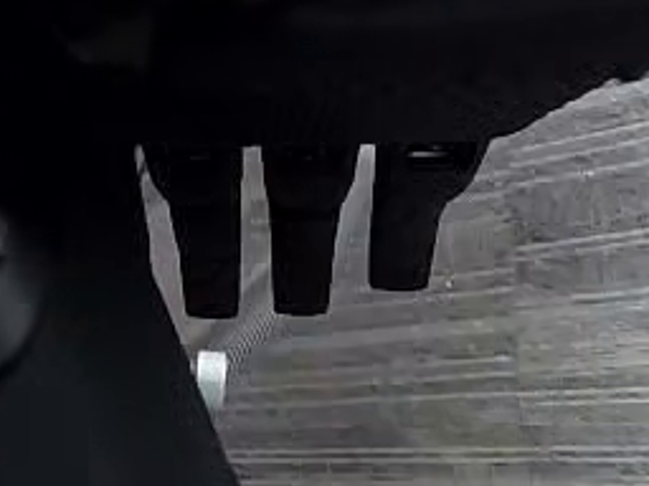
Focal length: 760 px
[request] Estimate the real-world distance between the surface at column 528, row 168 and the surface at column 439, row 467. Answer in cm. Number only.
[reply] 25.1
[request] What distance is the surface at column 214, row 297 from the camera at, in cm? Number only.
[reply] 14.7
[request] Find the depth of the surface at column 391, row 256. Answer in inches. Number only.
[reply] 5.9
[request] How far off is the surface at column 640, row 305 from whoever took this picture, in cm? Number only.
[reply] 58.4
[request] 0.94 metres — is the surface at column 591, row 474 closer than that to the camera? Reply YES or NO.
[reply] YES
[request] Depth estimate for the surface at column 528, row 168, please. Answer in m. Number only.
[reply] 0.640
